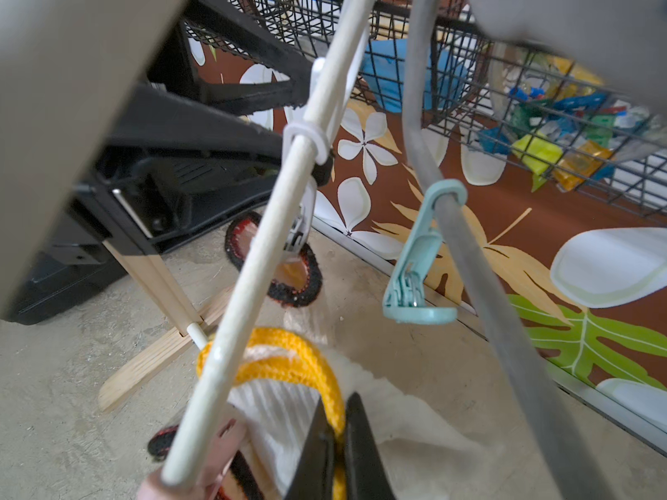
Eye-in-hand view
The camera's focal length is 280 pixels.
The camera is separated from the surface at [179, 213] by 11 cm.
From the viewpoint of this photo, the surface at [167, 306] is 33 cm away.
Comparing the surface at [333, 211] and the surface at [153, 358], the smaller distance from the camera belongs to the surface at [153, 358].
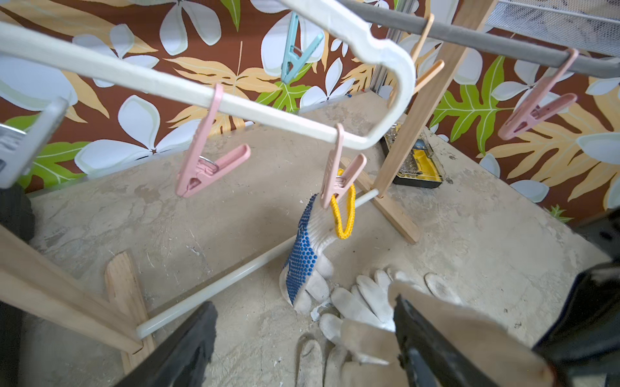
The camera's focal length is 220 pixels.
The camera is separated from the surface at [228, 310] by 29 cm.
From the viewpoint of this photo, the surface at [182, 211] is 37 cm away.
Comparing the surface at [419, 205] and the surface at [532, 117], the smaller distance from the camera belongs to the surface at [532, 117].
